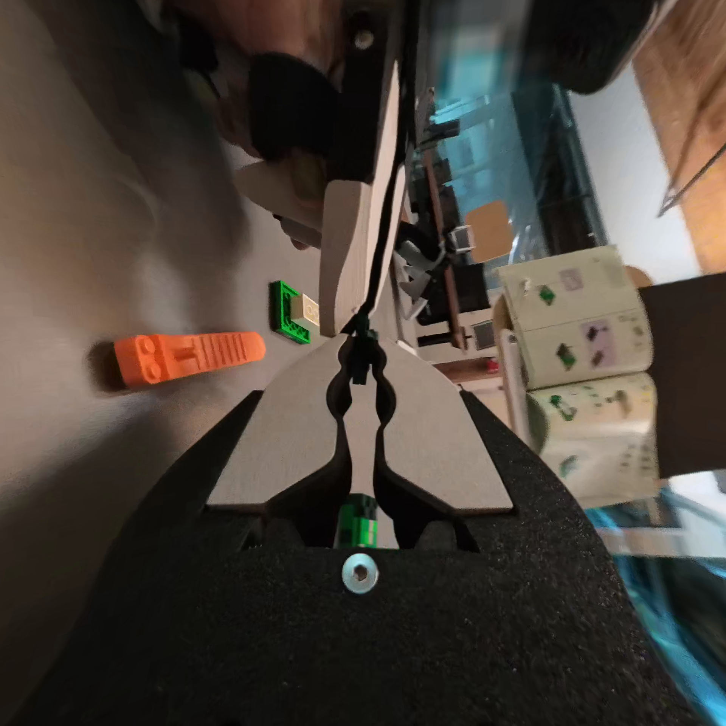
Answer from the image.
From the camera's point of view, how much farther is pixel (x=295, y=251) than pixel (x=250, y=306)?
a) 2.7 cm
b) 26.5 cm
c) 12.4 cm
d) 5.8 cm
d
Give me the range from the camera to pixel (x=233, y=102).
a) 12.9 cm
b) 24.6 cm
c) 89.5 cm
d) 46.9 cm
a
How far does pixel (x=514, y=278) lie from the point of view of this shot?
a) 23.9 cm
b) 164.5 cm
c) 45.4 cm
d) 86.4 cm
c
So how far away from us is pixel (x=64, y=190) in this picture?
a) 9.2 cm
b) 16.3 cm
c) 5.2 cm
a
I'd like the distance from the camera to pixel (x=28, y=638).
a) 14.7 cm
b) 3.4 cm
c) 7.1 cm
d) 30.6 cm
c
